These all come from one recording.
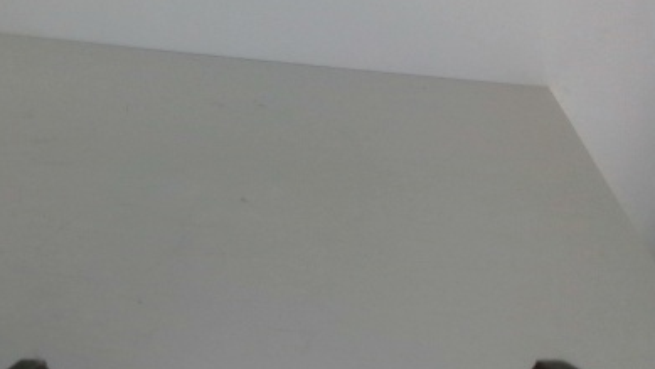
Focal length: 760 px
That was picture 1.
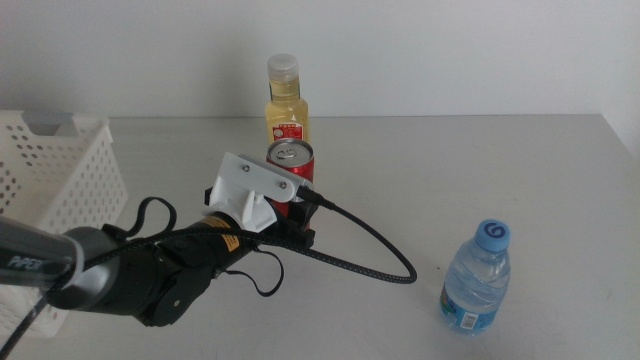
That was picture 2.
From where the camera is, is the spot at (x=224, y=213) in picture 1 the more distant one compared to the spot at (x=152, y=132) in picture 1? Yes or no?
no
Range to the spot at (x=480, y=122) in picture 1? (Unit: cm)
approximately 58.4 centimeters
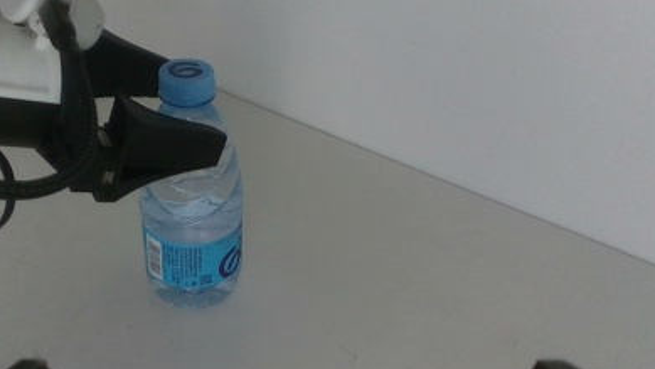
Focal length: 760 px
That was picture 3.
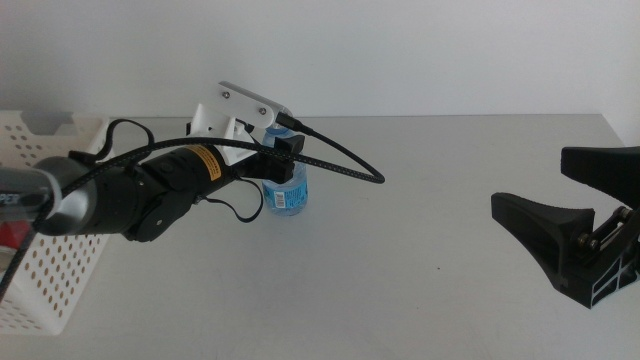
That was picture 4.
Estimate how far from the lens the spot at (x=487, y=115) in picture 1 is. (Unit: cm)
approximately 59.6 centimeters
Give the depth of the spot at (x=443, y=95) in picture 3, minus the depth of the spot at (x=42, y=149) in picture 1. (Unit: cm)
14.2 centimeters
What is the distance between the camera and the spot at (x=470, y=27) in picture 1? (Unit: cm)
approximately 62.2 centimeters
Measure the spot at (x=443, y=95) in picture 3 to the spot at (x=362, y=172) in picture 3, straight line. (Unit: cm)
approximately 9.3 centimeters
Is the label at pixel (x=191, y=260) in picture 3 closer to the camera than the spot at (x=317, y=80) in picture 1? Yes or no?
yes
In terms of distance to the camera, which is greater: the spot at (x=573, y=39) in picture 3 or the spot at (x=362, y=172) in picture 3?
the spot at (x=362, y=172) in picture 3
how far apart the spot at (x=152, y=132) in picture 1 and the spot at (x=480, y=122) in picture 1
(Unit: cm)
approximately 24.5 centimeters
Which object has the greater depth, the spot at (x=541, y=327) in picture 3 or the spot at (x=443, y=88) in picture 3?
the spot at (x=443, y=88) in picture 3
